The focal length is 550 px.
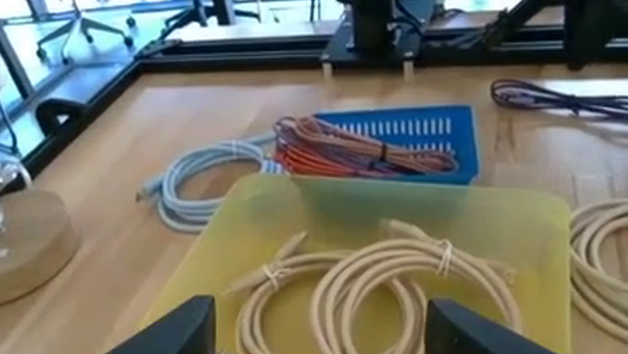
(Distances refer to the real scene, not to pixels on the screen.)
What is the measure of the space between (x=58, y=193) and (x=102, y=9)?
338.8 centimetres

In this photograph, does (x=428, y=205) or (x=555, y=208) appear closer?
(x=555, y=208)

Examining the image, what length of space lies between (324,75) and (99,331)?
1.524ft

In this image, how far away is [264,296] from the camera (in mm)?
430

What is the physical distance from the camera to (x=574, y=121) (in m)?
0.59

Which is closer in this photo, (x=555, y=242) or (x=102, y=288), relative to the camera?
(x=555, y=242)

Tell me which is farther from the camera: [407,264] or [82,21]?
[82,21]

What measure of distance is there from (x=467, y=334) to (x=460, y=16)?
798 millimetres

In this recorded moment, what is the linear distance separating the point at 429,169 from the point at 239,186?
178mm

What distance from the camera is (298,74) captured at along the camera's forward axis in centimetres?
78.6

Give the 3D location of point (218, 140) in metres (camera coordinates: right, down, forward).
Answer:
(-0.116, -0.043, 0.665)

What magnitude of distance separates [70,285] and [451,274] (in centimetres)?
33.7

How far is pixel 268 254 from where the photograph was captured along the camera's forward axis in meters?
0.48

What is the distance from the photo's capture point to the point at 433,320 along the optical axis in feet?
0.33

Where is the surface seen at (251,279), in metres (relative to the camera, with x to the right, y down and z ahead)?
(-0.051, 0.082, 0.430)

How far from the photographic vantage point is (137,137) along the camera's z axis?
70.4cm

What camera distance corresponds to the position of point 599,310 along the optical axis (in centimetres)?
39.7

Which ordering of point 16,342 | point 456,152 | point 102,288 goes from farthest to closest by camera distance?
point 456,152
point 102,288
point 16,342

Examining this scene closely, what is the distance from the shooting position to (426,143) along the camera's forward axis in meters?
0.55

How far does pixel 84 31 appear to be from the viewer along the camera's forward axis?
11.506ft

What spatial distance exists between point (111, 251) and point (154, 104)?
313 millimetres

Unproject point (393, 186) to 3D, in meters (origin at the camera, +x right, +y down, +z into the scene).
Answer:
(0.061, 0.008, 0.440)

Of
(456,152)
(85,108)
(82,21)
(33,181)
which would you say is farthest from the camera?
(82,21)
